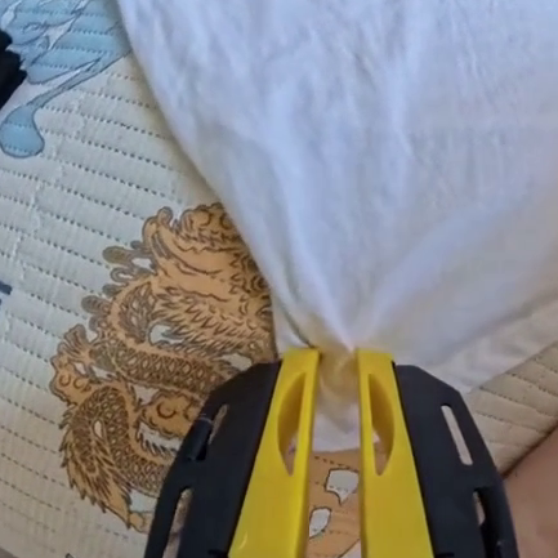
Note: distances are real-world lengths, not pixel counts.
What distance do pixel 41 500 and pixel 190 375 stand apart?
93 mm

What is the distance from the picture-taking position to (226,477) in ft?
0.235

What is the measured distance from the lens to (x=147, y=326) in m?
0.146

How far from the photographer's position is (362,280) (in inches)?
5.68

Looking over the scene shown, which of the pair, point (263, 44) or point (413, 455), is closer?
point (413, 455)

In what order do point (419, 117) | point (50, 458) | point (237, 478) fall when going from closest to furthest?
1. point (237, 478)
2. point (50, 458)
3. point (419, 117)

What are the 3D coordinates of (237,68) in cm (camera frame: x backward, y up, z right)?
(-15.4, 9.7, -2.1)

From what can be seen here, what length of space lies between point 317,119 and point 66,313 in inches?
5.33

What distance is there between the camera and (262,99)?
0.150 meters

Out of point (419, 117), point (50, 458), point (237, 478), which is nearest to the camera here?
point (237, 478)

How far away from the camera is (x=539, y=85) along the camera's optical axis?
0.160m

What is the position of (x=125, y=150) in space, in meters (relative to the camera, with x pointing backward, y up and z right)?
(-0.153, 0.059, -0.069)

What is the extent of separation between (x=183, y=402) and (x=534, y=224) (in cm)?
18.3

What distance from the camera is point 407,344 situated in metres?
0.143

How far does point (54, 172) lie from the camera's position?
0.152 m

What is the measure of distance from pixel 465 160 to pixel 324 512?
7.08 inches

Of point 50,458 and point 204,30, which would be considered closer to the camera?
point 50,458

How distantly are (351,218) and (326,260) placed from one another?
0.069 ft

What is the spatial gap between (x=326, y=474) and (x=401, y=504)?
0.320 feet

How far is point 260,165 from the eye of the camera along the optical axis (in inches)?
5.73

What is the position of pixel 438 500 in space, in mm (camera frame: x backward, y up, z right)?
(-60, -45, 32)

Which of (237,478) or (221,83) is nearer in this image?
(237,478)

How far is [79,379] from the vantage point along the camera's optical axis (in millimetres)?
141
